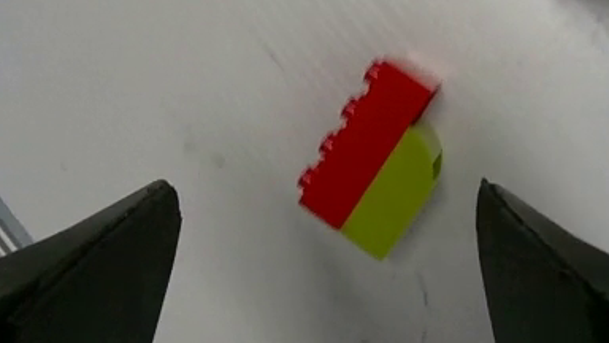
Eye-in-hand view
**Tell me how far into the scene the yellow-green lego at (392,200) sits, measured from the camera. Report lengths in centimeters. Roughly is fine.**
22 centimeters

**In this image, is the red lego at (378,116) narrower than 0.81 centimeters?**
no

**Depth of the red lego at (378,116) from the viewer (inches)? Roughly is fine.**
9 inches

